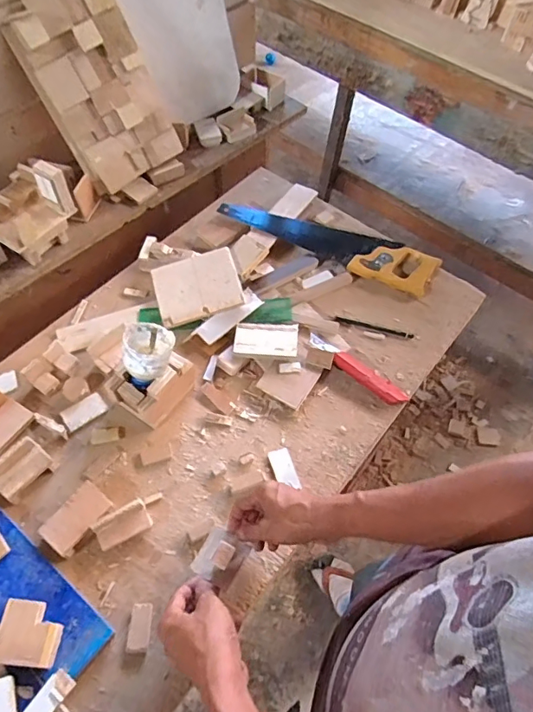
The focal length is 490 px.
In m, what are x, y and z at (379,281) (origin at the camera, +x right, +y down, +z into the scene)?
(0.198, -0.131, 0.857)

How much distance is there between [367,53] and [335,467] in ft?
4.26

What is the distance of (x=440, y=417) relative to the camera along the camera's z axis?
61.55 inches

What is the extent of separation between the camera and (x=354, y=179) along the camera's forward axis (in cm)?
178.6

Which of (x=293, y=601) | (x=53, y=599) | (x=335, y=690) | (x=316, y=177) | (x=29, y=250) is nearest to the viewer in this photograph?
(x=335, y=690)

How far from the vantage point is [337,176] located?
177.8 cm

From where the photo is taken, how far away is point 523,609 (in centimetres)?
27.7

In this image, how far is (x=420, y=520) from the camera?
459 mm

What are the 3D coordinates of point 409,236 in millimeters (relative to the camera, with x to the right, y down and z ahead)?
(545, -456, 1863)

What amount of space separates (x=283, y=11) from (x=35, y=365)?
140.2 centimetres

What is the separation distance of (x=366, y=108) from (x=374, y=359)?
196.1cm

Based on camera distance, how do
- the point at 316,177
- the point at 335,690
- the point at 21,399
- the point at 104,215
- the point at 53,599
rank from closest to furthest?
the point at 335,690
the point at 53,599
the point at 21,399
the point at 104,215
the point at 316,177

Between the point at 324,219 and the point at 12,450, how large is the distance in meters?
0.66

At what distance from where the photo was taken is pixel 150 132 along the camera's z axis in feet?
3.01

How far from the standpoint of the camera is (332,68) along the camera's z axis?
1564 millimetres

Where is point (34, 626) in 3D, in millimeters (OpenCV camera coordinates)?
(-261, 304, 550)

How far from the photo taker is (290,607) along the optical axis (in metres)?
1.27

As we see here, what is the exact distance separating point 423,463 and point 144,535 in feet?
3.48

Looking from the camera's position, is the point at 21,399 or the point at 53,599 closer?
the point at 53,599

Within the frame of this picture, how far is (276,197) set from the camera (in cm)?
99.5

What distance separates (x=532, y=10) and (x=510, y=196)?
0.98 metres

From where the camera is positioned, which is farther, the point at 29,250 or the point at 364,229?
the point at 364,229

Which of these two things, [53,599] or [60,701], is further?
[53,599]
